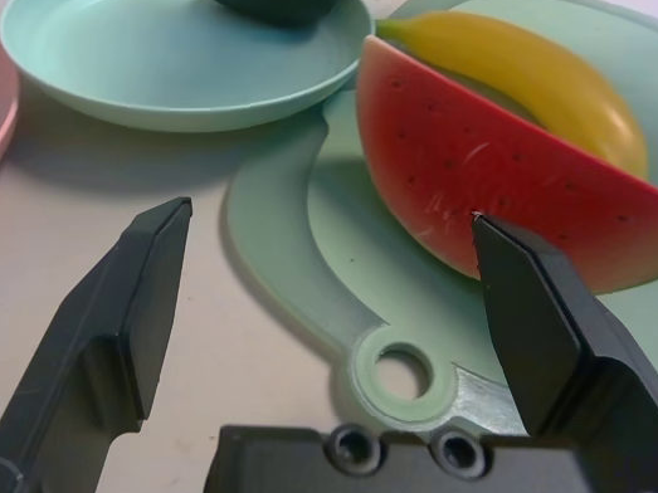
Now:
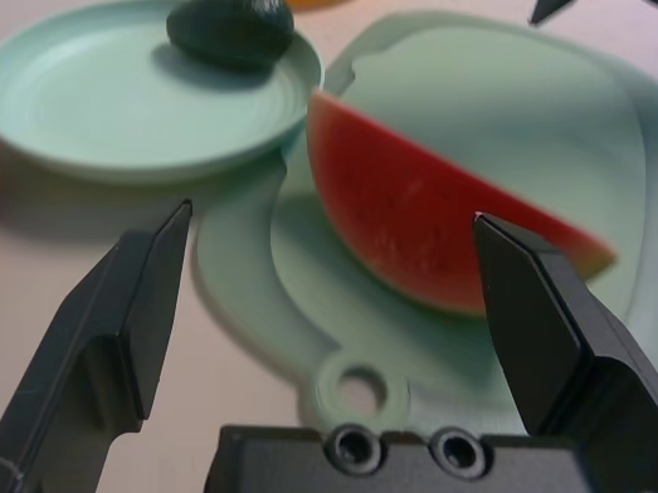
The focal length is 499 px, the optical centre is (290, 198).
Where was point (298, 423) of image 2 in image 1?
[329, 402]
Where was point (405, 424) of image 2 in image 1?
[451, 414]
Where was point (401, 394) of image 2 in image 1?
[447, 377]
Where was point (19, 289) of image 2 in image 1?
[34, 236]
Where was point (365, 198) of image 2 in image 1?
[419, 159]
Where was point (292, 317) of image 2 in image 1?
[327, 286]
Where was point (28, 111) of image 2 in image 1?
[56, 53]
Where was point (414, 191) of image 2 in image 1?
[478, 153]
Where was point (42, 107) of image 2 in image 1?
[71, 50]
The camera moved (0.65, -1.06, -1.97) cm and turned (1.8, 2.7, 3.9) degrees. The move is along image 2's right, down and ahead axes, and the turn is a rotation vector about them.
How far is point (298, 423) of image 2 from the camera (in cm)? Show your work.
Match in image 1: (329, 402)
Lens distortion: small
Corrected for the turn = (329, 402) rotated by (-1.8, -2.7, -3.9) degrees = (320, 417)
Disparity in x = 320 - 298 = 22 px
Pixels from centre = 320 - 290 = 30 px
Depth = (focal length * move right - pixels from centre * move ahead) / disparity = (499 * 0.65 - 30 * (-1.97)) / 22 = (324.35 - (-59.1)) / 22 = 383.45 / 22 = 17.4 cm
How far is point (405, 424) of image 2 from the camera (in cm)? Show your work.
Match in image 1: (451, 414)
Lens distortion: small
Corrected for the turn = (451, 414) rotated by (-1.8, -2.7, -3.9) degrees = (442, 419)
Disparity in x = 442 - 405 = 37 px
Pixels from centre = 442 - 290 = 152 px
Depth = (focal length * move right - pixels from centre * move ahead) / disparity = (499 * 0.65 - 152 * (-1.97)) / 37 = (324.35 - (-299.44)) / 37 = 623.79 / 37 = 16.9 cm
